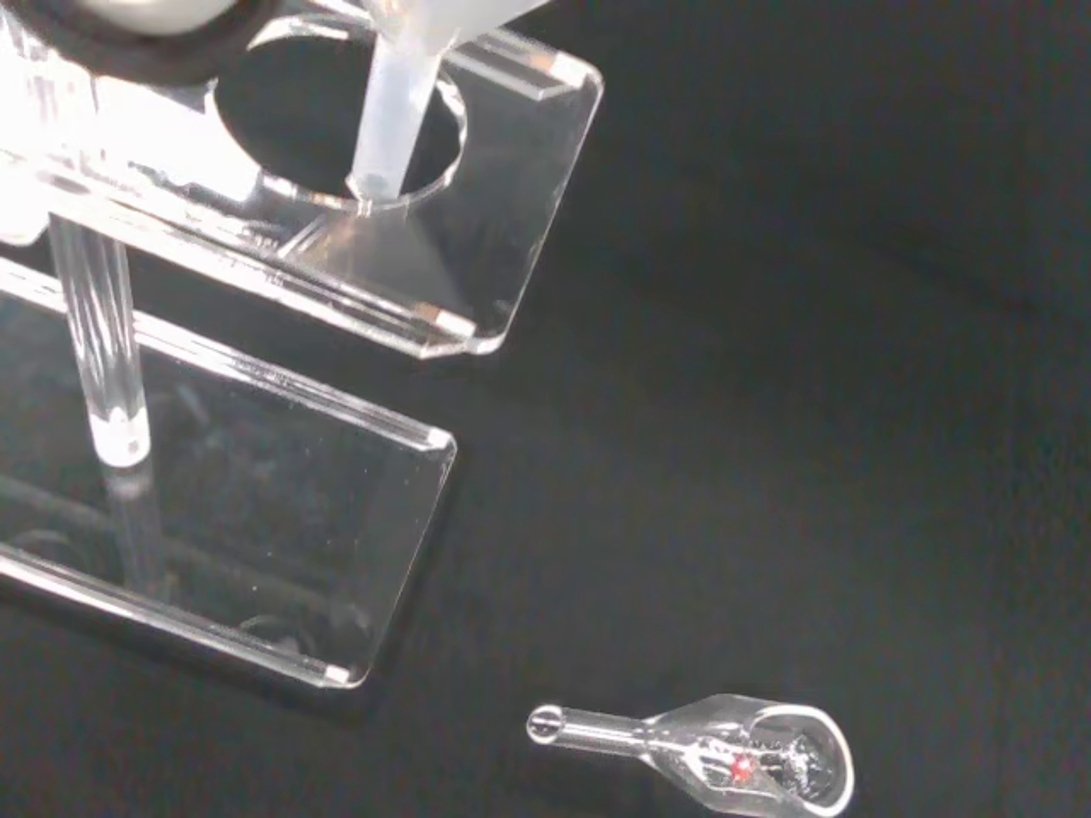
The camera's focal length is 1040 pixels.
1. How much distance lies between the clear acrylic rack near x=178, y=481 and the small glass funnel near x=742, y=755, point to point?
20.3 cm
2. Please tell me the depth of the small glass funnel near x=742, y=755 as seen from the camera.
33.5 cm
